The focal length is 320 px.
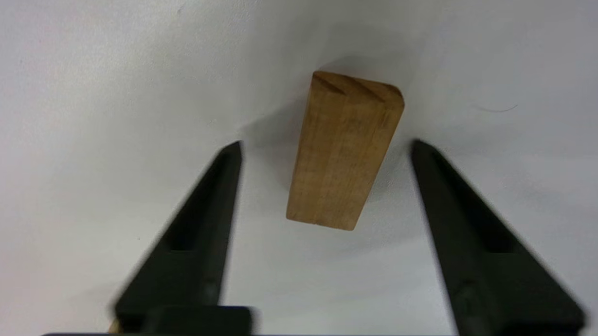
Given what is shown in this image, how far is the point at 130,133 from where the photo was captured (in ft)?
0.506

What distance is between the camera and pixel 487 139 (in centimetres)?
15.0

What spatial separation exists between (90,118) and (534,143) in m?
0.214

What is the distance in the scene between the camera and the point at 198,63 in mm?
131

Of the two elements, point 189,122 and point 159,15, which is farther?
point 189,122

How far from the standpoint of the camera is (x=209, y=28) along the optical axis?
0.123m

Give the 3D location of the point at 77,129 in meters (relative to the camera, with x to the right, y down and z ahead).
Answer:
(-0.110, -0.019, 0.154)

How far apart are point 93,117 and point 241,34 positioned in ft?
0.280

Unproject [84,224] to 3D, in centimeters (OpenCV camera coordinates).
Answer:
(-13.6, 3.6, 19.6)

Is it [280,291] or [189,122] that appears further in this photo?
[280,291]

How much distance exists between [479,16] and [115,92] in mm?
155

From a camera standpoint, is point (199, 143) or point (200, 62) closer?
point (200, 62)

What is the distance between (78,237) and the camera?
204 mm

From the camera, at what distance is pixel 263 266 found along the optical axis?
21.7cm

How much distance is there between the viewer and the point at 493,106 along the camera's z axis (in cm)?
14.0

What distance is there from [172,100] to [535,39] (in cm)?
15.2

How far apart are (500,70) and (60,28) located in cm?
18.1

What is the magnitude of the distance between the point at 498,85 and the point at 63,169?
22.0 cm

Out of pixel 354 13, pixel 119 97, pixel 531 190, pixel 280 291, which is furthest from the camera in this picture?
pixel 280 291

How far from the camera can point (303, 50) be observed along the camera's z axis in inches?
4.99

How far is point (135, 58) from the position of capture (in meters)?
0.131

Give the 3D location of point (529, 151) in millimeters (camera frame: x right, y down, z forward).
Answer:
(113, -8, 154)

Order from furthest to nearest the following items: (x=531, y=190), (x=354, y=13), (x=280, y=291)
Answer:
1. (x=280, y=291)
2. (x=531, y=190)
3. (x=354, y=13)
